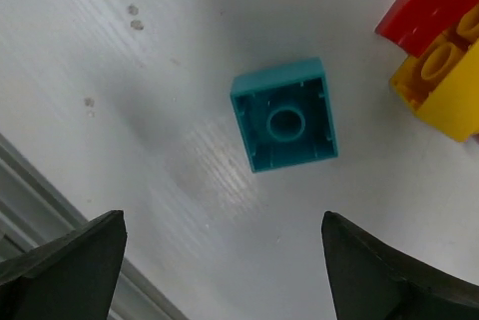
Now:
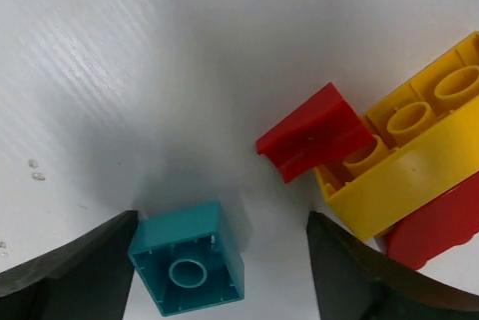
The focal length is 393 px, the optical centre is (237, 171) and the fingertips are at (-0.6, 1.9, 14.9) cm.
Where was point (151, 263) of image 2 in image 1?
[248, 112]
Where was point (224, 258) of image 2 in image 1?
[327, 107]
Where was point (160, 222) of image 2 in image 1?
[259, 75]
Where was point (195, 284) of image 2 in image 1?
[291, 137]
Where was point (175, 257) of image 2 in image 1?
[274, 106]
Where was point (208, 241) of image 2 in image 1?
[315, 85]
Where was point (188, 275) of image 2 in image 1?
[283, 129]
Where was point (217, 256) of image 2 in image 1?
[318, 106]
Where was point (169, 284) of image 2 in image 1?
[263, 140]
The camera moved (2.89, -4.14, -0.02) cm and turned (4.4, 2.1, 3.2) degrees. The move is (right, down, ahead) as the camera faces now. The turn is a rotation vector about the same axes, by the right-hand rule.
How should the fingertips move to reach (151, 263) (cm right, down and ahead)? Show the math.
Match in image 1: (248, 112)
Lens distortion: small
With the camera's turn undone = (248, 112) rotated by (-4.4, -2.1, -3.2) degrees = (231, 142)
Disparity in y = 142 − 263 = -121 px
Pixels from centre = 142 − 171 = -29 px
Depth = (focal length × move down − pixels from centre × move ahead) / disparity = (393 × (-4.14) − (-29) × (-0.02)) / (-121) = (-1627.02 − 0.58) / (-121) = -1627.6 / (-121) = 13.5 cm
Right of the camera = (x − centre x) × depth / focal length = (151 − 237) × 13.5 / 393 = -3.0 cm
Down from the camera = (y − centre y) × depth / focal length = (263 − 171) × 13.5 / 393 = 3.2 cm
From the fingertips = (right, down, depth) − fingertips = (-3.0, 3.2, 13.5) − (-0.6, 1.9, 14.9) = (-2.4, 1.3, -1.4) cm
Between the fingers? maybe
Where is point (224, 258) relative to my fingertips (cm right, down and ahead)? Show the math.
Match in image 1: (327, 107)
Lens distortion: small
With the camera's turn undone = (327, 107) rotated by (-4.4, -2.1, -3.2) degrees = (308, 134)
Disparity in y = 134 − 258 = -124 px
Pixels from centre = 134 − 171 = -37 px
Depth = (focal length × move down − pixels from centre × move ahead) / disparity = (393 × (-4.14) − (-37) × (-0.02)) / (-124) = (-1627.02 − 0.74) / (-124) = -1627.76 / (-124) = 13.1 cm
Right of the camera = (x − centre x) × depth / focal length = (224 − 237) × 13.1 / 393 = -0.4 cm
Down from the camera = (y − centre y) × depth / focal length = (258 − 171) × 13.1 / 393 = 2.9 cm
From the fingertips = (right, down, depth) − fingertips = (-0.4, 2.9, 13.1) − (-0.6, 1.9, 14.9) = (0.2, 1.0, -1.8) cm
Between the fingers? yes
